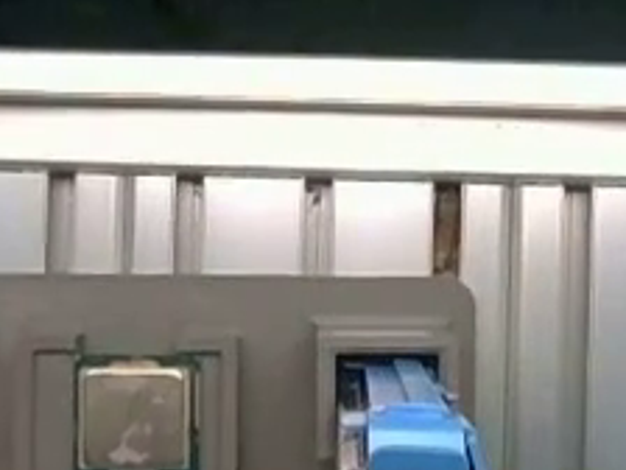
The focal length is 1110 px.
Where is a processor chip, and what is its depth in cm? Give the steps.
Location: (132, 401)
Edges: (76, 421), (194, 421)
Apparent span = 194 - 76 = 118 px
Physical span ~ 3.4 cm
Depth = focal length * physical span / apparent span = 1110 * 3.4 / 118 = 32.0 cm
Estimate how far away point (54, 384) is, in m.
0.32
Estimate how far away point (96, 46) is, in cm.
117.9
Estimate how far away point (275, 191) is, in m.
0.34
